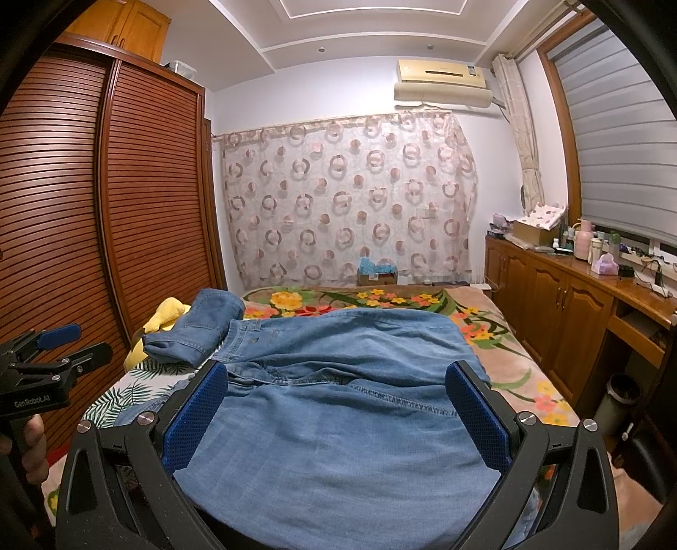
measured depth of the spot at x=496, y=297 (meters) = 1.9
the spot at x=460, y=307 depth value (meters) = 1.3
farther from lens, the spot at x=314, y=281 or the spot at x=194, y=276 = spot at x=314, y=281
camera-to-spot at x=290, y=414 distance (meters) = 0.3
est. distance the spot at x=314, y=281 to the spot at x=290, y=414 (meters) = 2.1
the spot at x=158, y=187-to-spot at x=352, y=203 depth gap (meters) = 1.2
